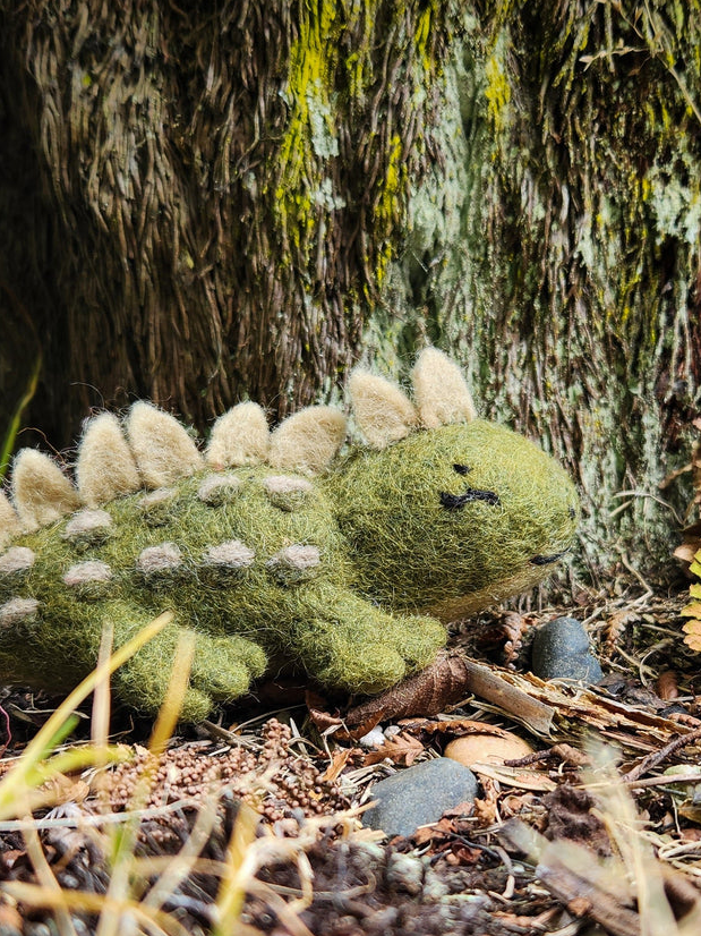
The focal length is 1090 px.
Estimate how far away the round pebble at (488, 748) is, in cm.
25.9
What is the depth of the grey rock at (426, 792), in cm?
23.8
